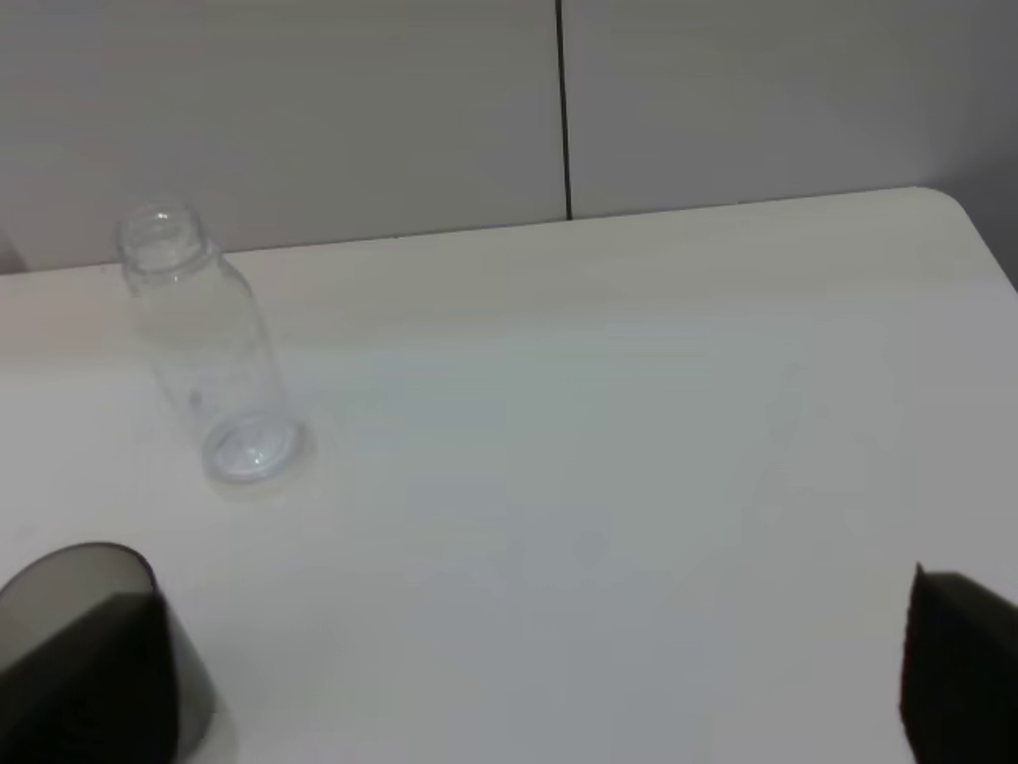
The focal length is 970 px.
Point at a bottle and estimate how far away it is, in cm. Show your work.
Location: (209, 366)
Edges: (151, 364), (262, 321)
Size in the image = sqrt((262 - 151)^2 + (364 - 321)^2) = 119 px
Actual size: about 6.1 cm
Distance = focal length * actual size / size in the image = 970 * 6.1 / 119 = 49.7 cm
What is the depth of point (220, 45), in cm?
62.7
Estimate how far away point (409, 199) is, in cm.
72.4
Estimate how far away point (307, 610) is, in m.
0.493
